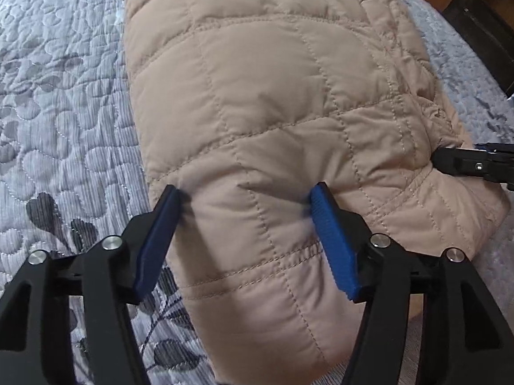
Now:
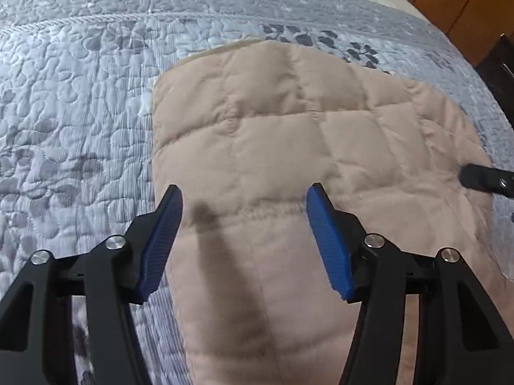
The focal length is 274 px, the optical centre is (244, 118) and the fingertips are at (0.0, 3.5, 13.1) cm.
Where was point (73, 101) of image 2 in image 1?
[57, 24]
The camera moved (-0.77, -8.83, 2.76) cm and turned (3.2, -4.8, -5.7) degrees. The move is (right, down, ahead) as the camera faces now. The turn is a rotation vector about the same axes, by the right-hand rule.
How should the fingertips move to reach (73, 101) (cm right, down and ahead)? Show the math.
Match in image 1: (57, 24)
Lens distortion: too large to triangulate
Depth ~ 21.6 cm
Right of the camera ~ -15.7 cm
Down from the camera ~ -1.6 cm
From the fingertips = (right, down, depth) - fingertips = (-15.7, -1.6, 21.6) - (0.0, 3.5, 13.1) = (-15.7, -5.1, 8.5) cm
Would the fingertips close on that exact spot? no
